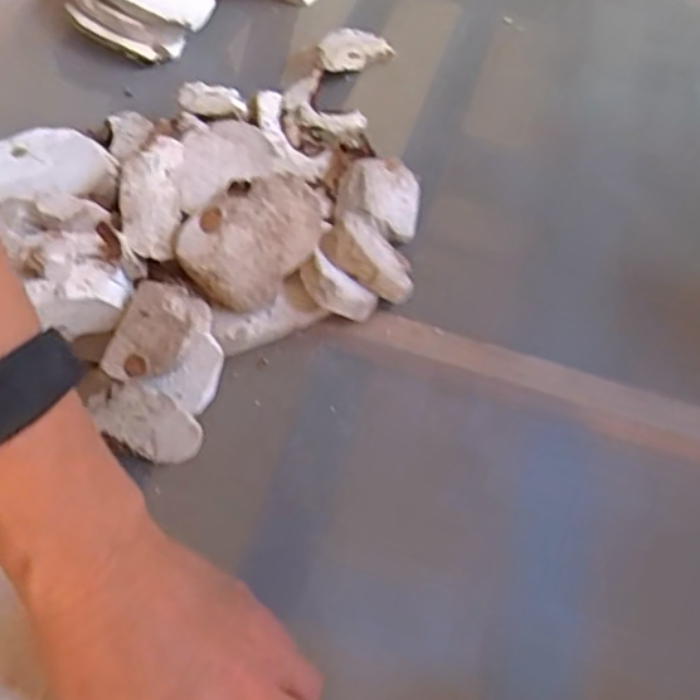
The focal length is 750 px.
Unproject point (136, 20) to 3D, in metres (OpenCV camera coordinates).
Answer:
(-0.163, -0.252, 0.572)

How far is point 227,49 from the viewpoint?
2.126 ft

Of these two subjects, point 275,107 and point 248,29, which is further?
point 248,29

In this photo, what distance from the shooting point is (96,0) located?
574mm

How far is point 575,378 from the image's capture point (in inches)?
17.42

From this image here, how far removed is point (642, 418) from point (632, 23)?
41.1cm

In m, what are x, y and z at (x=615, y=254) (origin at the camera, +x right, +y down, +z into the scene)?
(0.203, -0.073, 0.573)

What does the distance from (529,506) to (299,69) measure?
373 millimetres

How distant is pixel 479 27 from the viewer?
669mm

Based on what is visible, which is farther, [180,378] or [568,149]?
[568,149]

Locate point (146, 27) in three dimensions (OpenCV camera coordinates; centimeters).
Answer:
(-15.6, -24.8, 57.4)

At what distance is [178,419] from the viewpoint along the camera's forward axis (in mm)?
398

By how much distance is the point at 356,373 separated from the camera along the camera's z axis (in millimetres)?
436

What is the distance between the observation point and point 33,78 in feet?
2.05

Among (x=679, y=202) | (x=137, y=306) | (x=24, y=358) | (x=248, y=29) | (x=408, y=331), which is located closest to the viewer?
(x=24, y=358)

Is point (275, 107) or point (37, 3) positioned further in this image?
point (37, 3)

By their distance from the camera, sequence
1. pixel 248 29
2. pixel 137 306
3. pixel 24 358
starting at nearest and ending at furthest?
pixel 24 358
pixel 137 306
pixel 248 29

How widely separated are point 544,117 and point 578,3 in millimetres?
148

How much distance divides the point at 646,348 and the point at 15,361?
471mm

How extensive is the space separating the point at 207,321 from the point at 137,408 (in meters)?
0.06

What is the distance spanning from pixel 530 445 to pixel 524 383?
38 millimetres

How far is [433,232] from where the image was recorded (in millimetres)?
607

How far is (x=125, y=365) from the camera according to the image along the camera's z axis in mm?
396
